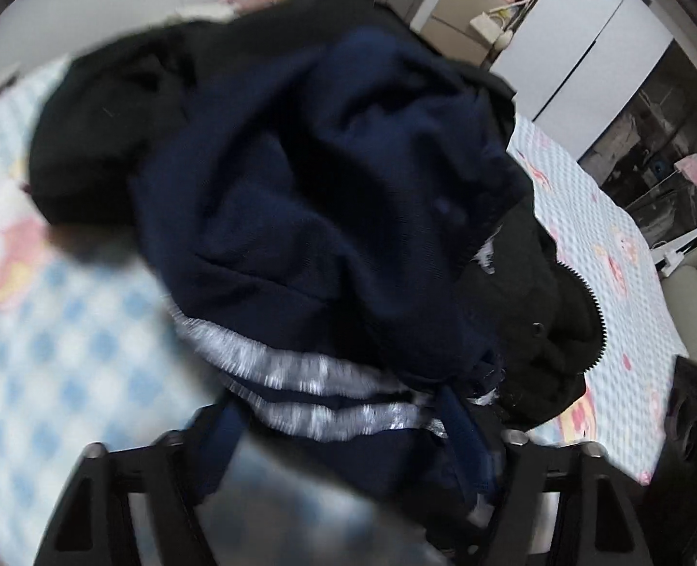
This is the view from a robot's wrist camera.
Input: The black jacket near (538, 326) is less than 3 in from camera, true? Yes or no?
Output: No.
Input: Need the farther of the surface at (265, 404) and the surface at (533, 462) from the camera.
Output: The surface at (265, 404).
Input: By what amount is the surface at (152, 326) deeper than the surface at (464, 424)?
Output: Approximately 1.7 in.
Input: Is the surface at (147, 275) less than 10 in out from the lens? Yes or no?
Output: Yes.
